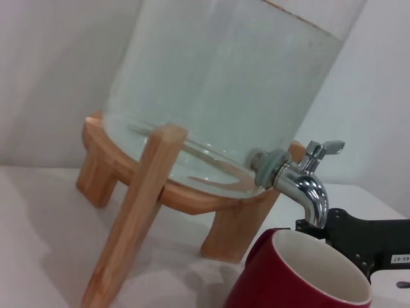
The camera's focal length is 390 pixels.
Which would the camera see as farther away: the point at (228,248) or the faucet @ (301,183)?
the point at (228,248)
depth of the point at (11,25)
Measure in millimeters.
roughly 329 mm
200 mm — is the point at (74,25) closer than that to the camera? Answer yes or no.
no
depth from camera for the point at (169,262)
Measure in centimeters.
roughly 35.0 cm
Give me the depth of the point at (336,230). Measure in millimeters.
roughly 313 mm
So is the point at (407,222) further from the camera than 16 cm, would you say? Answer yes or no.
yes
